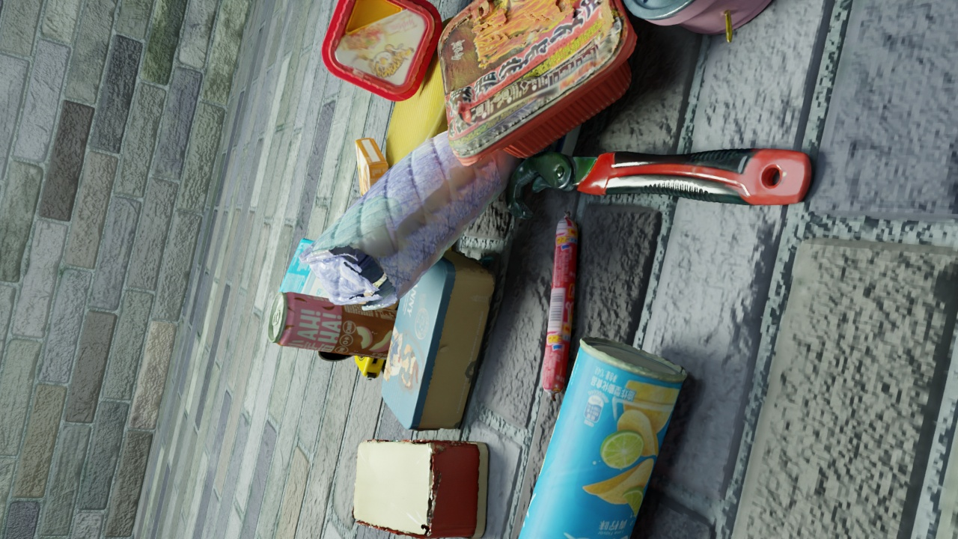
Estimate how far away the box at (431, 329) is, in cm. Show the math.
Edges: (456, 252), (416, 429)
Actual size ~ 17.6 cm
Apparent size = sqrt((456 - 416)**2 + (429 - 252)**2) = 181 px
Focal length ~ 690 px
Distance from the camera = focal length * actual size / apparent size = 690 * 17.6 / 181 = 67.1 cm
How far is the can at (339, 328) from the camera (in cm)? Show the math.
Edges: (269, 317), (392, 333)
Actual size ~ 13.5 cm
Apparent size = sqrt((392 - 269)**2 + (333 - 317)**2) = 124 px
Distance from the camera = focal length * actual size / apparent size = 690 * 13.5 / 124 = 75.1 cm
